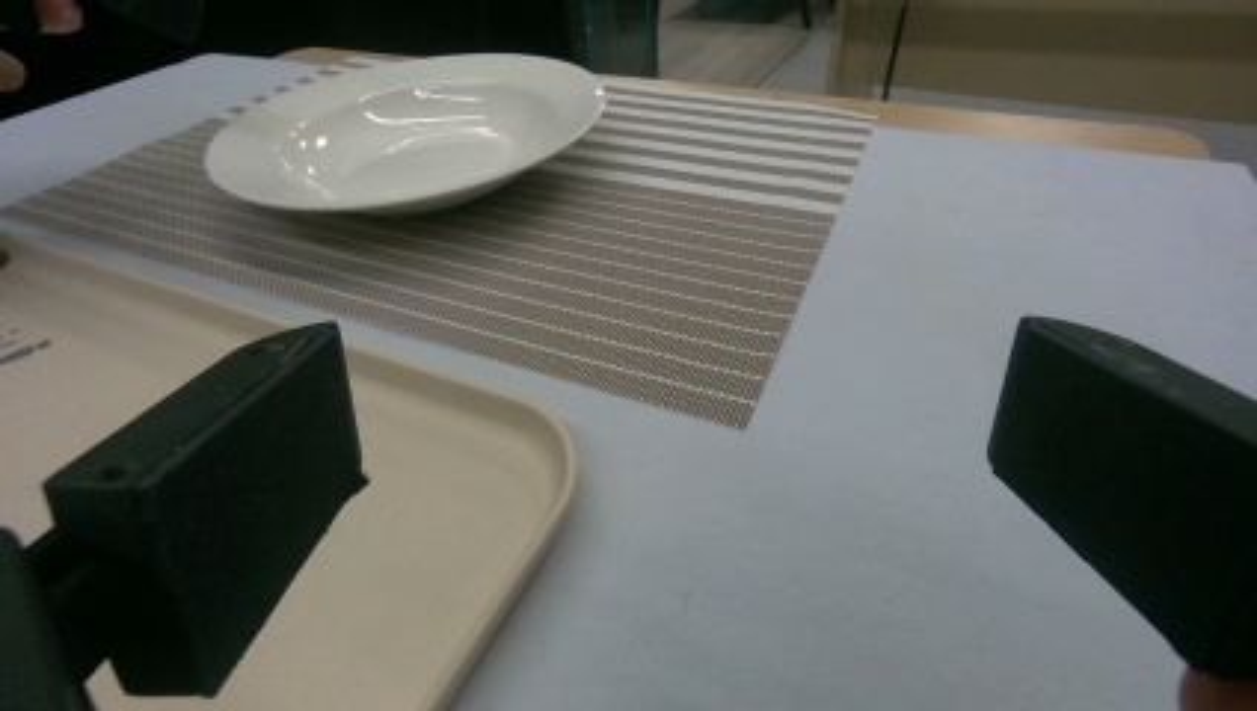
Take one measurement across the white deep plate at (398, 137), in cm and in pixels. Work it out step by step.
Real size ≈ 20.0 cm
Opposite edges: (205, 162), (600, 113)
Size in the image = √((600 - 205)² + (162 - 113)²) = 398 px
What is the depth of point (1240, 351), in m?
0.23
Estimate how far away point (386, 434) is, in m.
0.22
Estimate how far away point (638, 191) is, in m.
0.35
